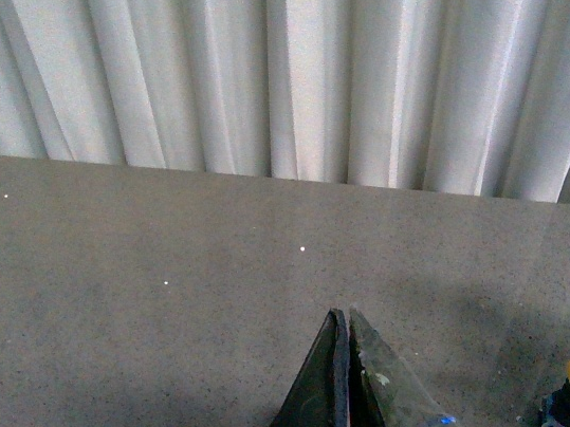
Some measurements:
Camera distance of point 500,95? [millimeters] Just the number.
585

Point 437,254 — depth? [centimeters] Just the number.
52.7

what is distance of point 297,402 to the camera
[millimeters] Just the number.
66

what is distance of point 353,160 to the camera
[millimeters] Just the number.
679

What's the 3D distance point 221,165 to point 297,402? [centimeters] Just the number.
68.1

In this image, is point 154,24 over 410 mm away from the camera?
Yep.

